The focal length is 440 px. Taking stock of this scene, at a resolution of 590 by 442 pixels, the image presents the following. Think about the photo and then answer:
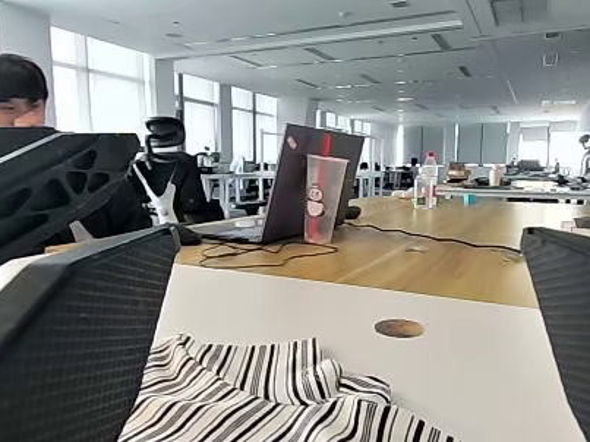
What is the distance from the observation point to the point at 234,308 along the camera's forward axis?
49.6cm

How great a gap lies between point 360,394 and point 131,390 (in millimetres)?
232

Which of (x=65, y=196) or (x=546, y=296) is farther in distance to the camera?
(x=65, y=196)

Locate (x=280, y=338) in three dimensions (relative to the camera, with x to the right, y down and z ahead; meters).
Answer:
(-0.012, 0.105, 0.404)

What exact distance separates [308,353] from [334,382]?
0.046 metres

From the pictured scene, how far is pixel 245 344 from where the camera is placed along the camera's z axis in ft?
1.308

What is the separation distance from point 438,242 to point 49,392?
83.1 cm

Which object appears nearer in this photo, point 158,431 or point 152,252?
point 152,252

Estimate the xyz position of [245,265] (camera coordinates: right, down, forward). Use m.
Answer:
(-0.074, 0.068, 0.697)

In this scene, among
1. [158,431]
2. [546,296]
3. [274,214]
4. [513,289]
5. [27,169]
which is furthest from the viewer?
[274,214]

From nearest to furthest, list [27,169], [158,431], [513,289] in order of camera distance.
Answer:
[27,169] → [158,431] → [513,289]

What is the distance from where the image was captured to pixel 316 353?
0.347m

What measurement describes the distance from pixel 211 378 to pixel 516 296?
36.9 centimetres

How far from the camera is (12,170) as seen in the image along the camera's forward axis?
0.175 metres

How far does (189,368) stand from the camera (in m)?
0.349

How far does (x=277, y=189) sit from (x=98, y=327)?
0.774 m

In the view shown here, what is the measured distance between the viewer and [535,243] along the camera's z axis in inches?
3.55

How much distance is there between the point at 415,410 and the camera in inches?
10.95

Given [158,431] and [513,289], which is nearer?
[158,431]

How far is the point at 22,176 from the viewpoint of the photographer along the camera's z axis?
0.177 m

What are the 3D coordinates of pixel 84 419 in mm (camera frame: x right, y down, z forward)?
(-32, 31, 75)

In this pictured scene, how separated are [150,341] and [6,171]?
0.116 metres

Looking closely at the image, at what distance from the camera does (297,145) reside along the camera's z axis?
84.0 centimetres
